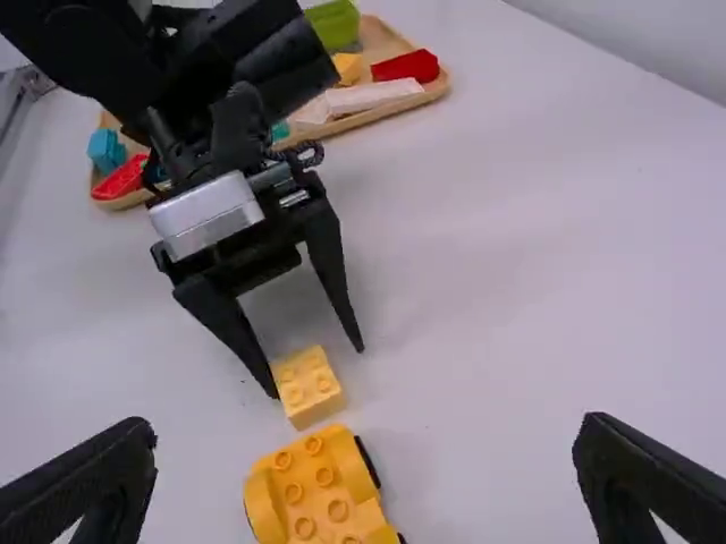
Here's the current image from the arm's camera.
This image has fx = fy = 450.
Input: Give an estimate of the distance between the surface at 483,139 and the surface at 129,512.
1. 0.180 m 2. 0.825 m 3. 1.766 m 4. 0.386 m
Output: 4
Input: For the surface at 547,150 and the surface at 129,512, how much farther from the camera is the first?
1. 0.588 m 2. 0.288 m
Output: 2
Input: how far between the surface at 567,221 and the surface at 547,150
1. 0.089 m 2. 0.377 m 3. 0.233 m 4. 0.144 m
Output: 1
